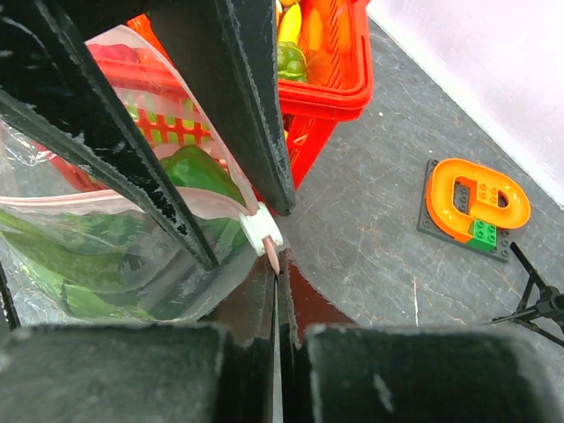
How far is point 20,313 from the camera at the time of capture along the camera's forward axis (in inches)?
15.11

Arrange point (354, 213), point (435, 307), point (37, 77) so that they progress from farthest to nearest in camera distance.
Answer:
point (354, 213)
point (435, 307)
point (37, 77)

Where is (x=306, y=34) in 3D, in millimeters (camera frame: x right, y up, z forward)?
(35, 253, 544)

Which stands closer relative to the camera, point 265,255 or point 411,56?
point 265,255

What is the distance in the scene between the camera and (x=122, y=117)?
0.252ft

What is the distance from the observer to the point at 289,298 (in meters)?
0.094

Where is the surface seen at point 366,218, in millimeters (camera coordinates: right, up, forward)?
(112, -10, 509)

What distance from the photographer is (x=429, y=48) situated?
2.284 feet

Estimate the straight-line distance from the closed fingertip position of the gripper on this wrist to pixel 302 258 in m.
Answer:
0.320

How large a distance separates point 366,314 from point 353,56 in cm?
28.4

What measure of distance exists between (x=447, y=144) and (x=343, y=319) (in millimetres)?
596

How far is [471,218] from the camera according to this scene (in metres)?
0.503

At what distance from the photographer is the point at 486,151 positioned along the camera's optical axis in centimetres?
61.1

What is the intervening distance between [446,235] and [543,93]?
27.5cm

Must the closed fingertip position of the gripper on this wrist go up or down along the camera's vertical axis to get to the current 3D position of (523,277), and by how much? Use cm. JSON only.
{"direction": "down", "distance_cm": 7.0}

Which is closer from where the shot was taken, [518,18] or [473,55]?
[518,18]

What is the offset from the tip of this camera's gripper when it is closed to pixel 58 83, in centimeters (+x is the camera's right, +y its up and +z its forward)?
(-3.7, 4.0, -8.3)

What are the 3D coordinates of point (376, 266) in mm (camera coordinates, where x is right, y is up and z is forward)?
(118, -69, 476)

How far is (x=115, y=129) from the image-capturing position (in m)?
0.077

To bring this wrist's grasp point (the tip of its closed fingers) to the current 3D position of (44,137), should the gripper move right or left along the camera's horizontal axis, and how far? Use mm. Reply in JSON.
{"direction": "left", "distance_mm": 45}

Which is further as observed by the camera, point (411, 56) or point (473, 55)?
point (411, 56)

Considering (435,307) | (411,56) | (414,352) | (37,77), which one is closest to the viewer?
(414,352)

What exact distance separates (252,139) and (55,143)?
0.048 metres

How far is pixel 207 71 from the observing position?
10.3cm

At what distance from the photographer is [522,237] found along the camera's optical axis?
21.11 inches

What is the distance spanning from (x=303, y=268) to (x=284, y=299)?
1.202 ft

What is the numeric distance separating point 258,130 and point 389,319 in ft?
1.303
